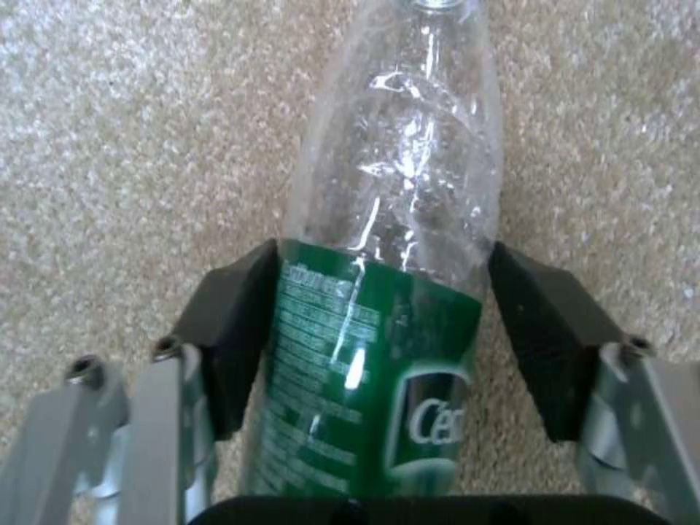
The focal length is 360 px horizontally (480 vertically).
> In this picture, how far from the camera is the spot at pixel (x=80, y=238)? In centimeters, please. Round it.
roughly 14 cm
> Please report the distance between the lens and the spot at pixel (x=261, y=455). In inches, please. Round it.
roughly 4 in
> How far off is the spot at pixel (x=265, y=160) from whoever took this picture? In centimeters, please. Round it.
roughly 14 cm
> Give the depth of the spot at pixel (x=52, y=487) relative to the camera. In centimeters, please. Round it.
roughly 6 cm
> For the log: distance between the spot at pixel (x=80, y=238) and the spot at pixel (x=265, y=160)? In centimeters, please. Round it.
roughly 8 cm
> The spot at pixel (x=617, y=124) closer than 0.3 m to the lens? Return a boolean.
true
